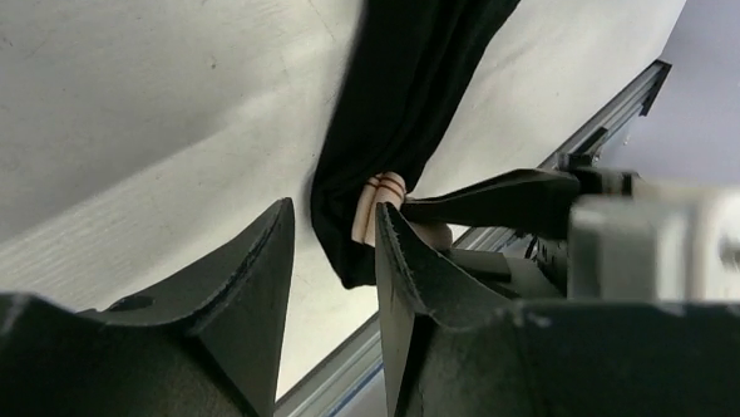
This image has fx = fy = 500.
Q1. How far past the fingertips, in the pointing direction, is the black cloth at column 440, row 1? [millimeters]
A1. The black cloth at column 440, row 1 is 90 millimeters ahead.

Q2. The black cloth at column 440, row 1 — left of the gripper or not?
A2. no

